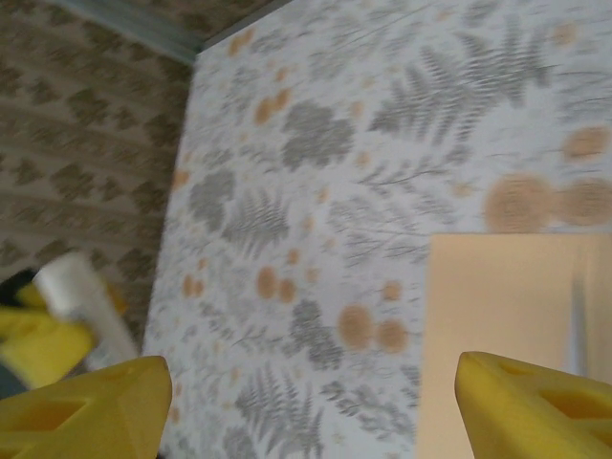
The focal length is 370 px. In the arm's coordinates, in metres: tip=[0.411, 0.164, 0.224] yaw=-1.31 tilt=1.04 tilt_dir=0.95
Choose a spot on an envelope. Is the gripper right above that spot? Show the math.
Envelope: pixel (498, 287)
Where the gripper would land: (556, 347)
Gap right in the image ≈ -0.028 m
Gap up in the image ≈ 0.041 m
Image right, in the arm's axes = (cos(yaw), sin(yaw)) = (cos(-1.31), sin(-1.31)) = (0.258, -0.966)
Image up, in the arm's axes = (-sin(yaw), cos(yaw)) = (0.966, 0.258)
Move = gap right × image right + gap up × image up = -0.028 × (0.258, -0.966) + 0.041 × (0.966, 0.258) = (0.032, 0.038) m
New position = tip + move = (0.411, 0.164) + (0.032, 0.038) = (0.443, 0.202) m
Distance to move = √(0.032² + 0.038²) = 0.050 m
Lined up (within 0.02 m)? 0.050 ≥ 0.02, so no
